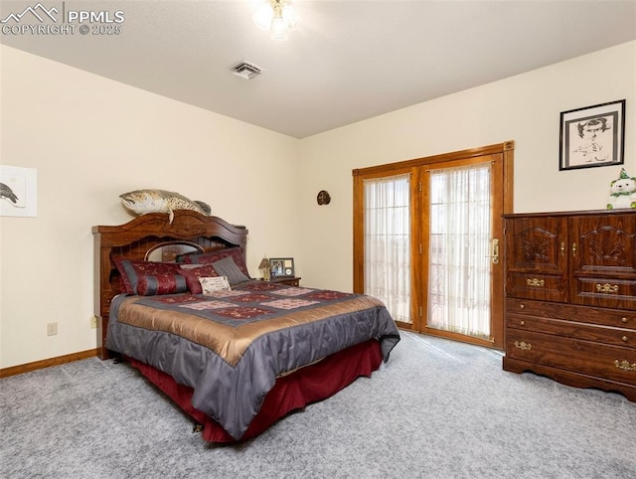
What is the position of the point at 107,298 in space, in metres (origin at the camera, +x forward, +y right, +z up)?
(3.09, -1.94, -0.55)

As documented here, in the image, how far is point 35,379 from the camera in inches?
106

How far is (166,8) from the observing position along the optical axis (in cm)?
229

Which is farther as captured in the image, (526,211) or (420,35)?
(526,211)

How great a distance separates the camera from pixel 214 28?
249cm

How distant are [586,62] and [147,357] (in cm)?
431

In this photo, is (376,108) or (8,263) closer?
(8,263)

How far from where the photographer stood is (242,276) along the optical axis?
380cm

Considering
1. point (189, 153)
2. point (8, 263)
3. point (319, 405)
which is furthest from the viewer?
point (189, 153)

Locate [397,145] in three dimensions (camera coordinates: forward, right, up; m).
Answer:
(4.13, 0.99, 1.16)

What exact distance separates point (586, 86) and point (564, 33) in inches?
23.4

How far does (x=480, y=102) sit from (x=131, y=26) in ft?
10.6

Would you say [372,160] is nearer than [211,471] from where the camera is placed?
No

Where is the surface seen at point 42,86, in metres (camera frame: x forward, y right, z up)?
(2.91, -2.41, 1.33)

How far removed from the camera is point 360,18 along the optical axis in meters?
2.40

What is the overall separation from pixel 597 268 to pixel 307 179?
12.1ft

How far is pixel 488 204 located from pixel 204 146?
3311mm

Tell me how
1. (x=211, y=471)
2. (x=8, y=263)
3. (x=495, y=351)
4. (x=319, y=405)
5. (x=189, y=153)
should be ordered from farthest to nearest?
(x=189, y=153) > (x=495, y=351) > (x=8, y=263) > (x=319, y=405) > (x=211, y=471)

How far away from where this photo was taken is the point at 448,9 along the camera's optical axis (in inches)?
91.0

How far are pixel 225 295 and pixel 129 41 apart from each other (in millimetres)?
2219

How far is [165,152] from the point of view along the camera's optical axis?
3740 millimetres

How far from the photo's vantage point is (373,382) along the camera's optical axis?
2.65 m

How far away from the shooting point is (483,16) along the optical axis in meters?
2.39
